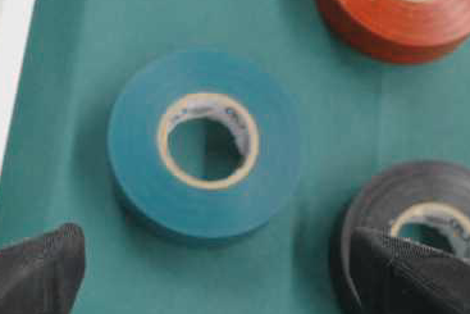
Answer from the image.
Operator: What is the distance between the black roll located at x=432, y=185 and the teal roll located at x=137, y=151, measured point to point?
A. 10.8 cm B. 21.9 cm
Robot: A
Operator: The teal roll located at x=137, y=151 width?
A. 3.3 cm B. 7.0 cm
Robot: B
